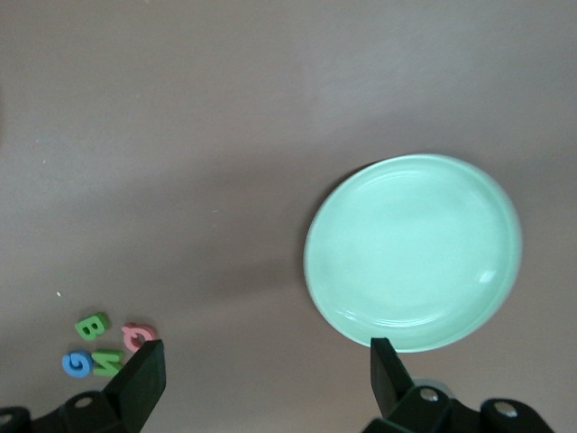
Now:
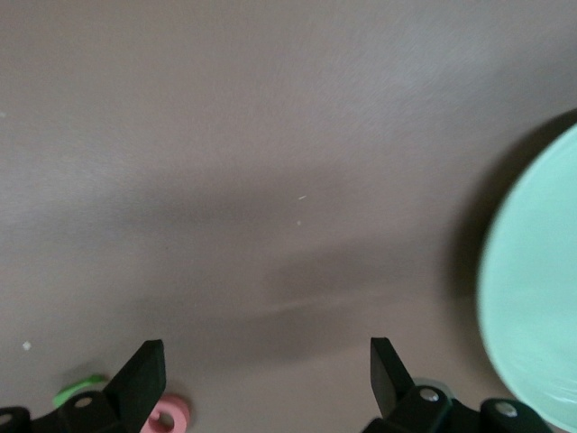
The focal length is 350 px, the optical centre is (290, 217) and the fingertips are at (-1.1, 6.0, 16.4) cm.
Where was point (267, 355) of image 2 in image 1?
[200, 300]
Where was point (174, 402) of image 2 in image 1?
[145, 328]
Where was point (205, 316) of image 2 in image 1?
[163, 275]
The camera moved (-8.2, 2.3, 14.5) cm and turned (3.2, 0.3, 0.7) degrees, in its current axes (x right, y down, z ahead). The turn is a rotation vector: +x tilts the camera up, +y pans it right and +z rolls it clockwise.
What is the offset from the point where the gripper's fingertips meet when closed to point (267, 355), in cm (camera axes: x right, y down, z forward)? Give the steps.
Same point in image 1: (200, 300)
Lens distortion: small
Without the rotation = (200, 300) rotated by (-3.2, -0.3, -0.7) degrees = (198, 322)
Parallax in x = 198 − 267 = -69 px
Pixels from centre = 198 − 290 = -92 px
Depth = (focal length × move right − pixels from centre × move ahead) ÷ parallax = (350 × (-8.2) − (-92) × 14.5) ÷ (-69) = (-2870 − (-1334)) ÷ (-69) = -1536 ÷ (-69) = 22.3 cm
Right of the camera = (x − centre x) × depth ÷ focal length = (267 − 290) × 22.3 ÷ 350 = -1.5 cm
Down from the camera = (y − centre y) × depth ÷ focal length = (355 − 217) × 22.3 ÷ 350 = 8.8 cm
From the fingertips = (right, down, depth) − fingertips = (-1.5, 8.8, 22.3) − (-1.1, 6.0, 16.4) = (-0.4, 2.8, 5.9) cm
Between the fingers? no
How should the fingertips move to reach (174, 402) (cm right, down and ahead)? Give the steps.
Same point in image 1: (145, 328)
Lens distortion: small
Without the rotation = (145, 328) rotated by (-3.2, -0.3, -0.7) degrees = (141, 352)
Parallax in y = 352 − 402 = -50 px
Pixels from centre = 352 − 217 = 135 px
Depth = (focal length × move down − pixels from centre × move ahead) ÷ parallax = (350 × 2.3 − 135 × 14.5) ÷ (-50) = (805 − 1957.5) ÷ (-50) = -1152.5 ÷ (-50) = 23.1 cm
Right of the camera = (x − centre x) × depth ÷ focal length = (174 − 290) × 23.1 ÷ 350 = -7.7 cm
Down from the camera = (y − centre y) × depth ÷ focal length = (402 − 217) × 23.1 ÷ 350 = 12.2 cm
From the fingertips = (right, down, depth) − fingertips = (-7.7, 12.2, 23.1) − (-1.1, 6.0, 16.4) = (-6.6, 6.2, 6.7) cm
Between the fingers? no
